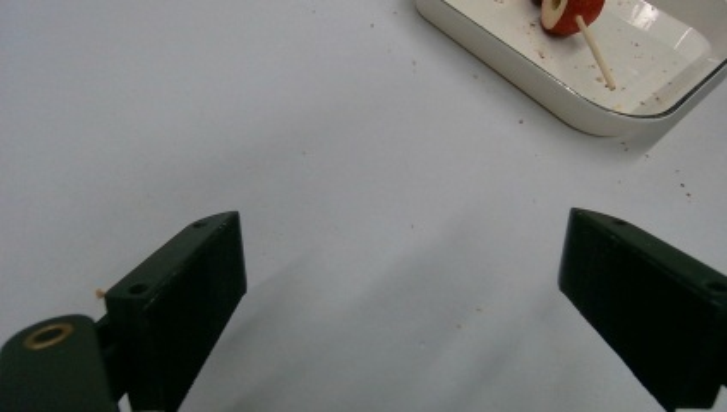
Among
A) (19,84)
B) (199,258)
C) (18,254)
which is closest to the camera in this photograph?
(199,258)

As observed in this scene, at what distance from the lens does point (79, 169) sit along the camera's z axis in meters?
0.134

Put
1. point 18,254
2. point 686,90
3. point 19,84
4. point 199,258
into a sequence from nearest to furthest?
point 199,258, point 18,254, point 19,84, point 686,90

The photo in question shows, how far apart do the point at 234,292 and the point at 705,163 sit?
0.203m

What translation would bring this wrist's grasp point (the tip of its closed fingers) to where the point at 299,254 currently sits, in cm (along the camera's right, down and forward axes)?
(-3.1, 0.9, 1.1)

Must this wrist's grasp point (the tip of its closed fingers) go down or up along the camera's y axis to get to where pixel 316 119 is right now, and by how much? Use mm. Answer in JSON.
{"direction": "up", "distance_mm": 44}

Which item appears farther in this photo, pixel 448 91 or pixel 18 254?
pixel 448 91

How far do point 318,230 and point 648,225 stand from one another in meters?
0.128

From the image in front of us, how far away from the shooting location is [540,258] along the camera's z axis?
0.132 m

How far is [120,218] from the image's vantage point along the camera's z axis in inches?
4.95

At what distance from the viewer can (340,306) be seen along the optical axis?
117 millimetres

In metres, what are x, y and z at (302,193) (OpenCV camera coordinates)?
(-0.023, -0.005, 0.138)

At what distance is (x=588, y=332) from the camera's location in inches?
4.70

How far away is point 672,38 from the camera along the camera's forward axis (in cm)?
21.3

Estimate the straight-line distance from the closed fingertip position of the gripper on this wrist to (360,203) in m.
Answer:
0.028

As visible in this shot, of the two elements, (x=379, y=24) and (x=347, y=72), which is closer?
(x=347, y=72)

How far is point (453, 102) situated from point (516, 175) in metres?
0.045

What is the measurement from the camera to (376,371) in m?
0.108

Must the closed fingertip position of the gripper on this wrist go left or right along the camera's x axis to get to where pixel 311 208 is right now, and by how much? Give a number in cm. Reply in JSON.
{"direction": "left", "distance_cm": 2.9}

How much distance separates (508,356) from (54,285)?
0.140 metres

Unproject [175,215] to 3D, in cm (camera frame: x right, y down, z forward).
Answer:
(-6.5, 0.3, 12.8)

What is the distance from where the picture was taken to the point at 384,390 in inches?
4.15

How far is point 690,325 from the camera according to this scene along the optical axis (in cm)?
6.1

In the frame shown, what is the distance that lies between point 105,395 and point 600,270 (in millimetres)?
92

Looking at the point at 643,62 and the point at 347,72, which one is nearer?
the point at 347,72

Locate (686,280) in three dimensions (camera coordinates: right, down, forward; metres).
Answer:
(0.054, 0.013, 0.062)

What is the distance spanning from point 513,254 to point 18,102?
201mm
